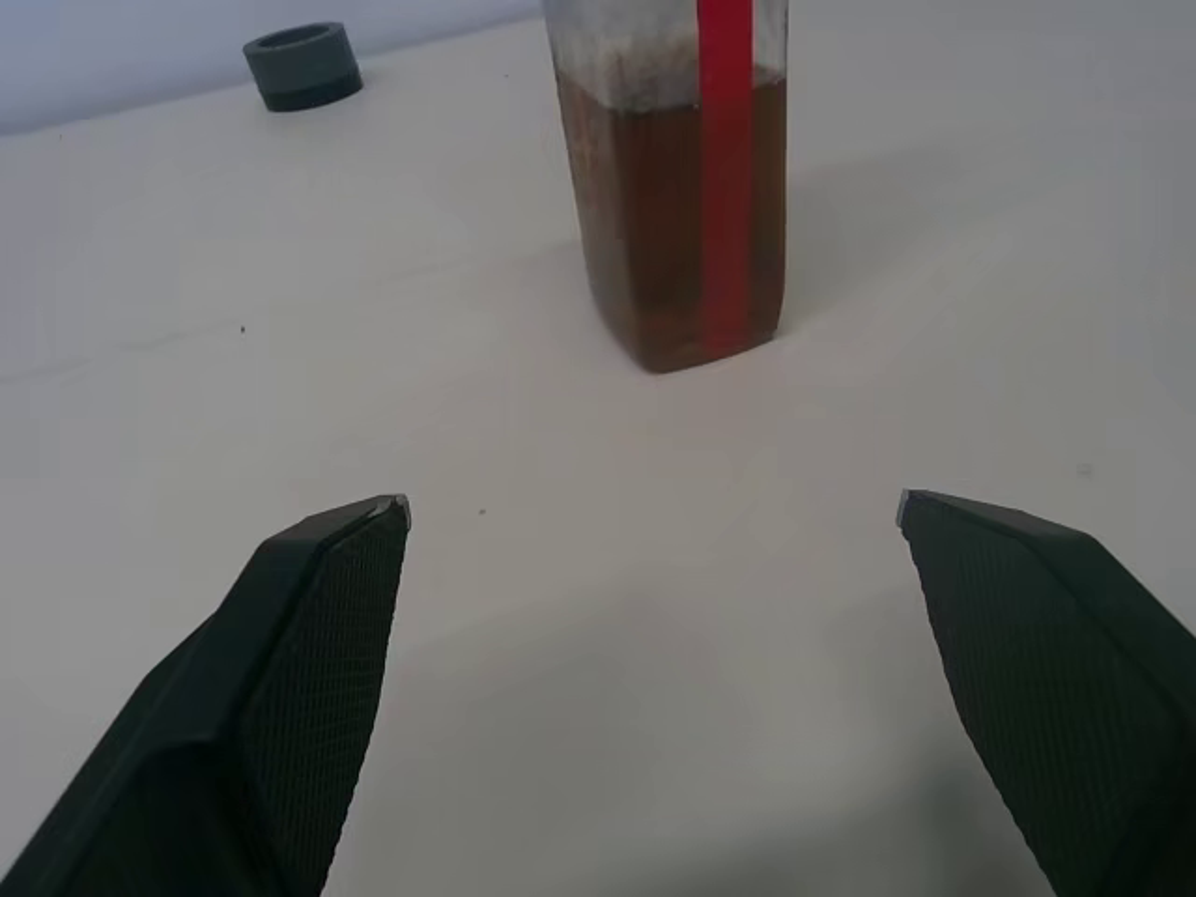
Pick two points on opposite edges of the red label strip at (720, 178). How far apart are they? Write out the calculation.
True size ≈ 1.2 cm
Edge pixels: (701, 178), (752, 178)
Size in the image = 752 - 701 = 51 px
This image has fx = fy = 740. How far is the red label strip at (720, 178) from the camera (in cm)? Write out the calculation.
Depth = focal length * true size / size in the image = 740 * 1.2 / 51 = 17.4 cm
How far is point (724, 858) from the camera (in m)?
0.108
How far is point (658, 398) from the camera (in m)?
0.197
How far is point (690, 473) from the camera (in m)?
0.174
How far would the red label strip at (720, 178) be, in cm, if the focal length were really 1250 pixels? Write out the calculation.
Depth = focal length * true size / size in the image = 1250 * 1.2 / 51 = 29.4 cm
